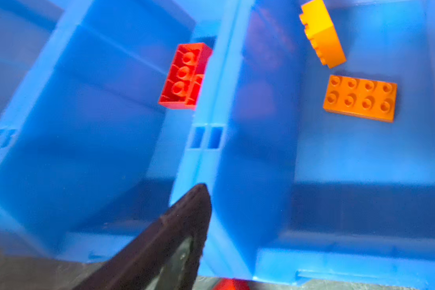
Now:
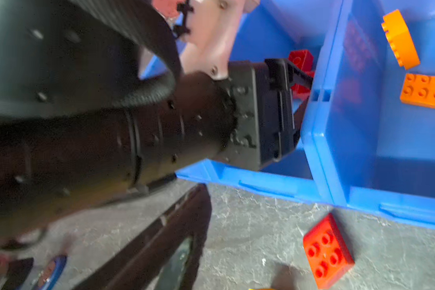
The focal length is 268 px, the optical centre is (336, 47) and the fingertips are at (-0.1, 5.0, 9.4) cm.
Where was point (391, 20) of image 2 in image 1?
[311, 11]
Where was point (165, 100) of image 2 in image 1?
out of view
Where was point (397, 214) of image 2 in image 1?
[320, 277]
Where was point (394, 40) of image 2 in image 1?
[315, 37]
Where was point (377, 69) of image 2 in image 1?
[295, 70]
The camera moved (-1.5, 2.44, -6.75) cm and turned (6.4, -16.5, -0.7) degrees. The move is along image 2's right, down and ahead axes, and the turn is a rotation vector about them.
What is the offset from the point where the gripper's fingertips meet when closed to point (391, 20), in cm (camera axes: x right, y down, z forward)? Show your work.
In image 1: (311, 11)
Lens distortion: small
Without the rotation = (311, 11) rotated by (-6.4, 16.5, 0.7) degrees = (389, 41)
Disparity in y = 41 - 20 = 21 px
Pixels from centre = 41 - 47 = -6 px
Depth = (focal length * move down - pixels from centre * move ahead) / disparity = (268 * 2.44 - (-6) * (-6.75)) / 21 = (653.92 - 40.5) / 21 = 613.42 / 21 = 29.2 cm
Right of the camera ~ 5.9 cm
Down from the camera ~ -2.8 cm
Offset = (right, down, depth) - fingertips = (5.9, -2.8, 29.2) - (-0.1, 5.0, 9.4) = (6.0, -7.8, 19.8) cm
Would closing now pinch that exact spot? no
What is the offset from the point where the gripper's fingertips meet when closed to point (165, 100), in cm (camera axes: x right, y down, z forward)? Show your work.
In image 1: out of view, so can't triangulate
Depth ~ 14.9 cm
Right of the camera = (x - centre x) * depth / focal length = (165 - 336) * 14.9 / 268 = -9.5 cm
Down from the camera = (y - centre y) * depth / focal length = (100 - 47) * 14.9 / 268 = 2.9 cm
Offset = (right, down, depth) - fingertips = (-9.5, 2.9, 14.9) - (-0.1, 5.0, 9.4) = (-9.4, -2.1, 5.5) cm
Would closing now pinch that exact spot? no
